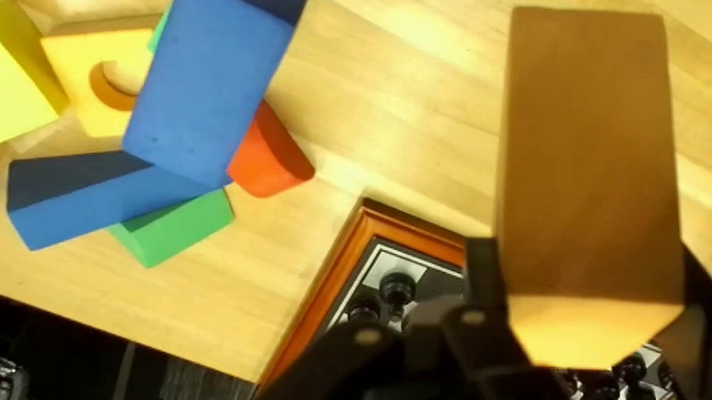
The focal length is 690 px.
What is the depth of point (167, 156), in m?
0.24
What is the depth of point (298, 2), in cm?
23.1
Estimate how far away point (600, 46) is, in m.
0.17
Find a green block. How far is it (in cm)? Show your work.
Location: (163, 233)
Edges: (166, 208), (181, 252)
Span in the image = √((181 − 166)² + (252 − 208)²) = 46 px
Actual span ≈ 3.6 cm
Depth = focal length × actual span ÷ span in the image = 690 × 3.6 ÷ 46 = 54.0 cm
